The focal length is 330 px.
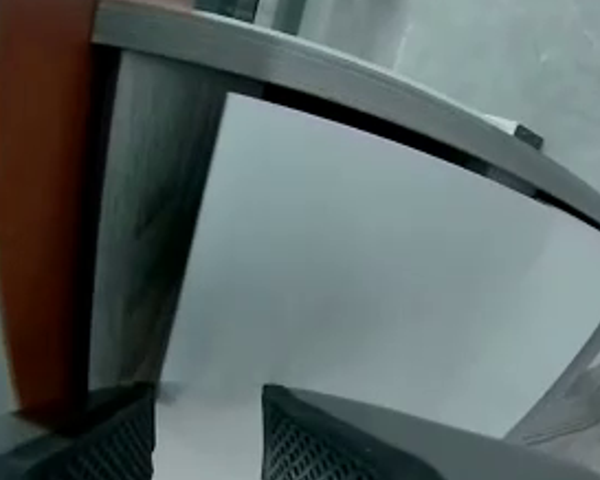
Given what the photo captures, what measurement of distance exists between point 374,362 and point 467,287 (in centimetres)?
4.2

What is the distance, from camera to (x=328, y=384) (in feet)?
0.359

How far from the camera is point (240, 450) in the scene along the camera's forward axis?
0.107 m

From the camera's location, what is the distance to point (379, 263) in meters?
0.104

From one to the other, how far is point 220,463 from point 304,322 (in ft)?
0.205

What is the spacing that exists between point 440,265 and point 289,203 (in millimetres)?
57

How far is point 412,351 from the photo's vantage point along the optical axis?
11.7 centimetres

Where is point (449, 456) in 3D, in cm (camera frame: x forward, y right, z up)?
(7.0, 3.7, -4.9)

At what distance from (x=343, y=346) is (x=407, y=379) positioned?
1.26 inches

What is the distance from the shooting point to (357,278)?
103 mm

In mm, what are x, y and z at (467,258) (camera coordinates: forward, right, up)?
(116, 58, -7)

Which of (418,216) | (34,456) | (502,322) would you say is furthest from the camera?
(502,322)

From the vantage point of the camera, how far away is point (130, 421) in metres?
0.083

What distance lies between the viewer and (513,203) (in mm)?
118

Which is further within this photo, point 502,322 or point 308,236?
point 502,322

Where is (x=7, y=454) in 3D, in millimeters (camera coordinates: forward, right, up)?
(43, -55, -46)

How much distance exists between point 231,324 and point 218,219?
32 mm

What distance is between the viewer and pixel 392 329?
0.366 ft

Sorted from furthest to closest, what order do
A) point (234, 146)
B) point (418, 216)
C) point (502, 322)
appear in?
point (502, 322), point (418, 216), point (234, 146)

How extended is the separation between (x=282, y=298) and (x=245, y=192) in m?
0.033

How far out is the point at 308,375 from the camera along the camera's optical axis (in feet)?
0.349

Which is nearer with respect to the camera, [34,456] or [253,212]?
[34,456]

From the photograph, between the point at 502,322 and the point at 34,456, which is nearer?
the point at 34,456
